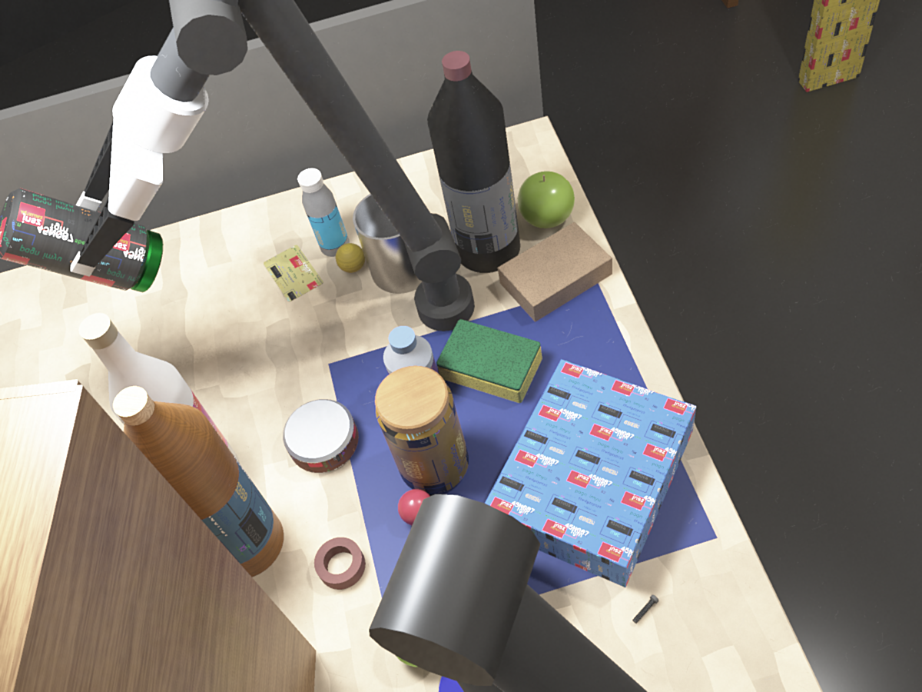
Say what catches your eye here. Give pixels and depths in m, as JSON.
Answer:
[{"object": "box", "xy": [555, 271], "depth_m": 1.178}]

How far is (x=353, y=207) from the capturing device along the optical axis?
4.382 ft

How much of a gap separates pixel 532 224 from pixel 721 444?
94.7 centimetres

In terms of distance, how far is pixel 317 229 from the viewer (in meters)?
1.244

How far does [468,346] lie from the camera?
1130 mm

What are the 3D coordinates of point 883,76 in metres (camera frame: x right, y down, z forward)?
(1.140, -0.727, 2.530)

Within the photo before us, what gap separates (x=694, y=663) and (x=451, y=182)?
590 mm

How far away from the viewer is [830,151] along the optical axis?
2.404 metres

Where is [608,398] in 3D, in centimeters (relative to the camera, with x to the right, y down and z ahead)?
(16.3, 5.8, 103.7)

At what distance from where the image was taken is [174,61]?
77.7cm

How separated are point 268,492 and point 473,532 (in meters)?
0.703

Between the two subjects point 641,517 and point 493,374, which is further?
point 493,374

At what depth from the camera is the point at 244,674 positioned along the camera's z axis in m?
0.764

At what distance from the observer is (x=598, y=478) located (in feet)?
3.229

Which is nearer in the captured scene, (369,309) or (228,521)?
(228,521)

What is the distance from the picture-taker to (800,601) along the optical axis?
1779 millimetres

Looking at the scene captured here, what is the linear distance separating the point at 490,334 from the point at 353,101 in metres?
0.351

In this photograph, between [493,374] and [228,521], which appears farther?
[493,374]
